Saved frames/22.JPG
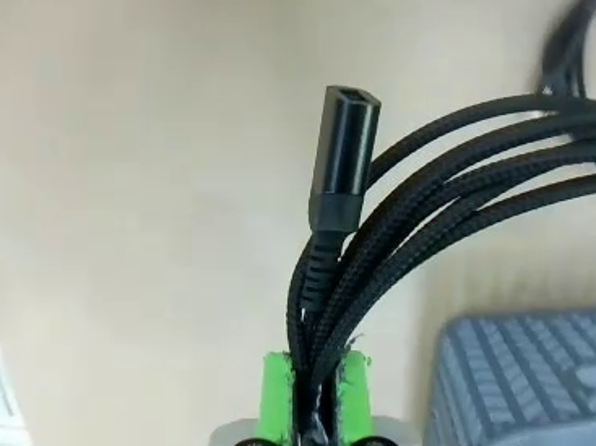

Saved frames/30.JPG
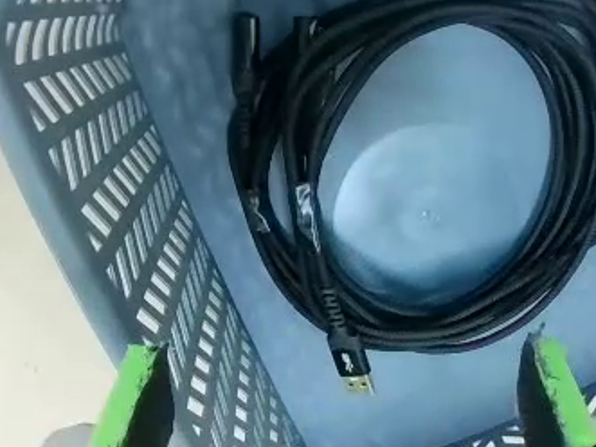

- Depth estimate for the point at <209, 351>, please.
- About 24.6 centimeters.
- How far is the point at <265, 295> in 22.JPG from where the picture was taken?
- About 35.3 centimeters.
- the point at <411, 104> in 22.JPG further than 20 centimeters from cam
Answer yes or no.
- Yes.
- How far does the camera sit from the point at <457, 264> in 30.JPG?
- About 31.0 centimeters.
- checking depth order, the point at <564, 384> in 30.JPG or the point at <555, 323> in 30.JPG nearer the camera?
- The point at <564, 384> in 30.JPG.
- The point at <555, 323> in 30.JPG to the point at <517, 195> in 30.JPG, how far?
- About 7.9 centimeters.
